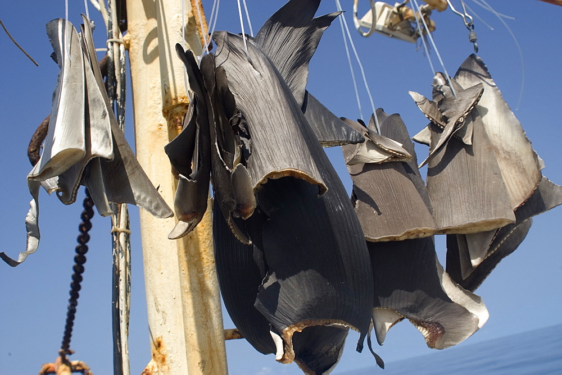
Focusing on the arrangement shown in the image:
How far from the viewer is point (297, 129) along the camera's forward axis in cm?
114

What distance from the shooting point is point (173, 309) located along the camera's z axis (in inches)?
57.7

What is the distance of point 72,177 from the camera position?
3.81 feet

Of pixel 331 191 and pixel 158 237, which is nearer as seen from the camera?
pixel 331 191

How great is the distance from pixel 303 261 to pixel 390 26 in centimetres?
156

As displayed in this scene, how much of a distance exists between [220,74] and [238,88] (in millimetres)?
88

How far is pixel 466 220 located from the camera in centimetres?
143

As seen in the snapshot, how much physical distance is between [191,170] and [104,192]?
0.16 m

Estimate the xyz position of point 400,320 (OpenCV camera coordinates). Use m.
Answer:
(0.27, 0.30, 1.42)

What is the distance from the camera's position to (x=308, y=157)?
110 cm

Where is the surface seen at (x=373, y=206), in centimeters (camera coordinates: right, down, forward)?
(21, 4, 142)

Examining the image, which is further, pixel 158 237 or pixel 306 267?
pixel 158 237

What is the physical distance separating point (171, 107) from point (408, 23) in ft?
4.14

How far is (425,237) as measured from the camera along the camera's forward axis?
1.42 m

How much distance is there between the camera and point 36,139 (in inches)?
68.2

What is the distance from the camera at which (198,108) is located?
114 centimetres

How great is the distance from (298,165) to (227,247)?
0.96 feet

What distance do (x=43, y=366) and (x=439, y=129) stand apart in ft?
4.32

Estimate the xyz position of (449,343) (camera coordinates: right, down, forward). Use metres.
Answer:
(0.37, 0.35, 1.41)

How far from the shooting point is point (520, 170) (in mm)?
1528

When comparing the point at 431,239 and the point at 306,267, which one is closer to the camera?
the point at 306,267
